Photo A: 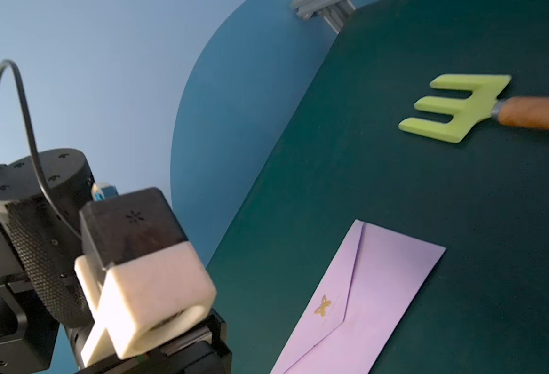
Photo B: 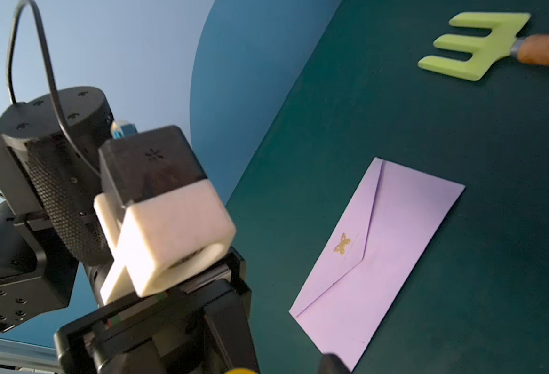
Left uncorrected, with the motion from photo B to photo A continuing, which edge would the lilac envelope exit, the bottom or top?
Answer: bottom
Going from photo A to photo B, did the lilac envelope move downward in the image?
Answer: no
